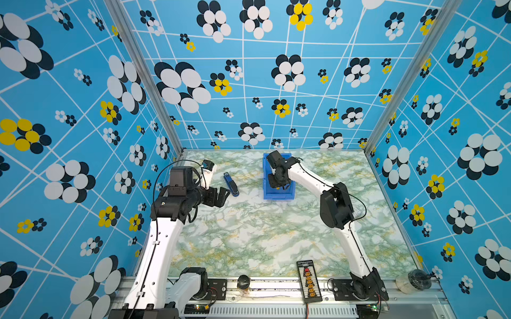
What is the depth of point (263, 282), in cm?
78.6
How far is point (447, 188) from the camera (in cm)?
73.2
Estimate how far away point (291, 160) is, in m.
0.773
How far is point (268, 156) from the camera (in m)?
0.852
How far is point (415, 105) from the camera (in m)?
0.879
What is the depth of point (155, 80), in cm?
92.4
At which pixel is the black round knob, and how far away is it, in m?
(243, 281), 0.675 m
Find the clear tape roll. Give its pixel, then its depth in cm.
(413, 281), 67.4 cm
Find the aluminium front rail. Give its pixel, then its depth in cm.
(250, 298), 73.8 cm
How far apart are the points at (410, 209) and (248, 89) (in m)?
0.948
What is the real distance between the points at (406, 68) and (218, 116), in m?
0.926
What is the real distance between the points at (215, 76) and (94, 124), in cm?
51.5
